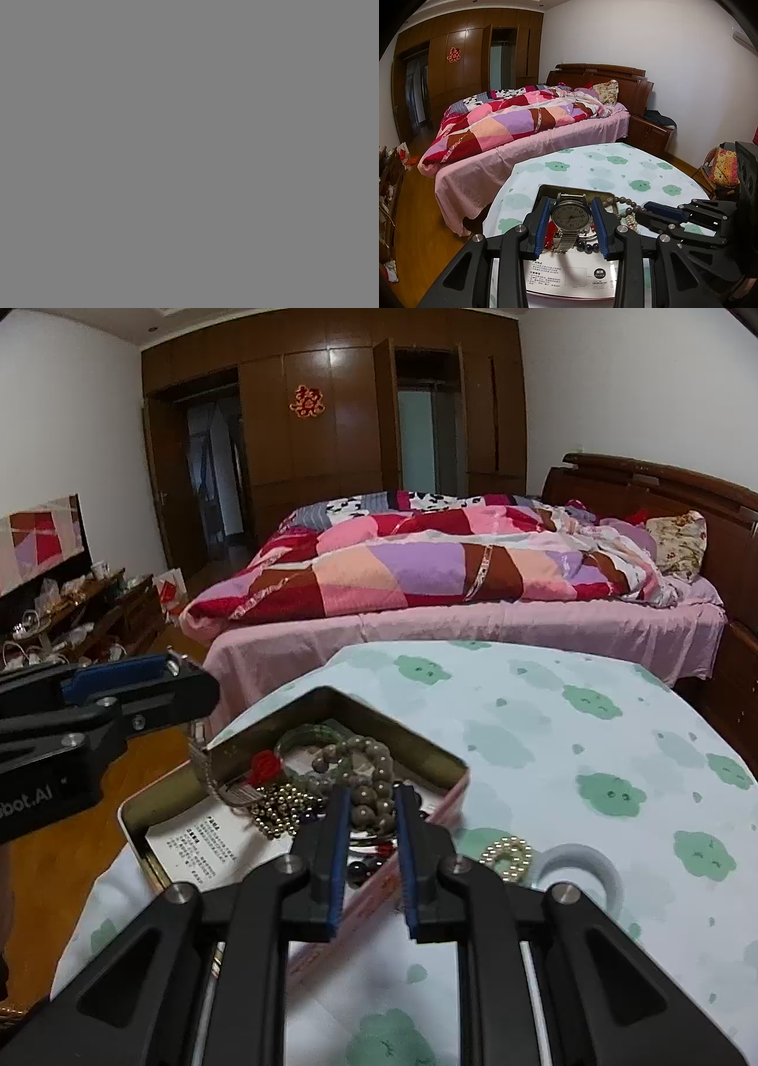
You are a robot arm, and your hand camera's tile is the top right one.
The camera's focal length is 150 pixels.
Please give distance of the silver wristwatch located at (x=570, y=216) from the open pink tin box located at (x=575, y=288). roughly 13.7 cm
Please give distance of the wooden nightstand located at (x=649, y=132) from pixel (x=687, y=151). roughly 65.8 cm
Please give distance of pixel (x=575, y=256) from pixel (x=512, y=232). roughly 17.1 cm
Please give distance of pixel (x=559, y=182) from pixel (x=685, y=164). roughly 194.1 cm
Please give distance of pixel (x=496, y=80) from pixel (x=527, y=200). roughly 395.7 cm
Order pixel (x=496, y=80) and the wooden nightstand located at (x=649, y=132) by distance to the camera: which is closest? The wooden nightstand located at (x=649, y=132) is in front.
